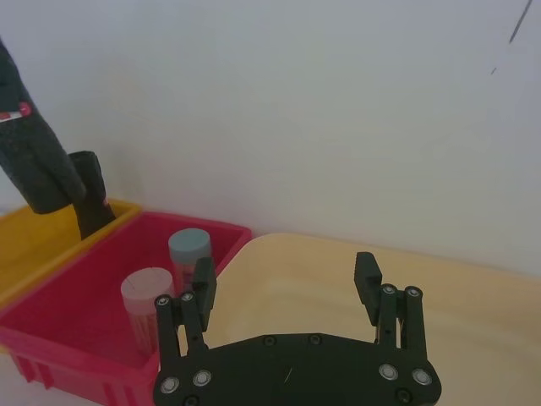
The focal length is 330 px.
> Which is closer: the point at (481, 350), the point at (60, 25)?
That would be the point at (481, 350).
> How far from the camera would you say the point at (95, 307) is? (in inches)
Depth: 16.0 inches.
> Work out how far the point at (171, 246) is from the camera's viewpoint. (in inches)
Roughly 15.3 inches.
